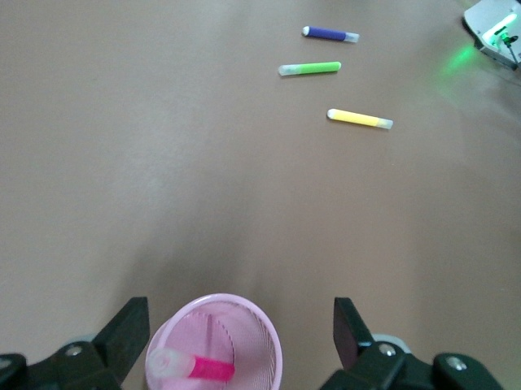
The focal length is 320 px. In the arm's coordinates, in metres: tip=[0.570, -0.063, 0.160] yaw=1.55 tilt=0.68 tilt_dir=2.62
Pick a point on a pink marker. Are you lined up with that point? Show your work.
Pink marker: at (165, 363)
Spot straight below the gripper: (192, 340)
Error right in the image ≈ -0.032 m
Error up in the image ≈ -0.021 m
Image right, in the arm's axes = (cos(yaw), sin(yaw)) = (cos(1.55), sin(1.55)) = (0.021, 1.000)
Image up, in the arm's axes = (-sin(yaw), cos(yaw)) = (-1.000, 0.021)
Move = error right × image right + error up × image up = -0.032 × (0.021, 1.000) + (-0.021) × (-1.000, 0.021) = (0.020, -0.032) m
Target = tip + move = (0.570, -0.063) + (0.020, -0.032) = (0.590, -0.095) m
Distance to move = √(0.020² + (-0.032)²) = 0.038 m
Lined up (within 0.02 m)? 0.038 ≥ 0.02, so no
